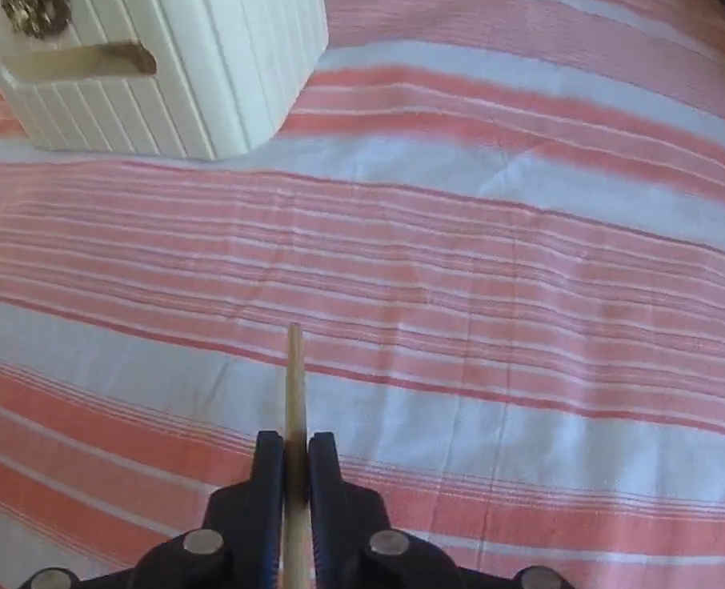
Tell me the distance from the camera to the point at (562, 198). [centimeters]
Answer:
Depth: 19.2 centimeters.
Tell me the distance from the camera to the point at (515, 44). [centimeters]
Answer:
Depth: 24.7 centimeters.
Tell me the distance from the camera to the point at (390, 254). [centimeters]
Answer:
Depth: 18.0 centimeters.
Tell me the distance from the camera to the point at (387, 331). [centimeters]
Answer:
Depth: 16.5 centimeters.
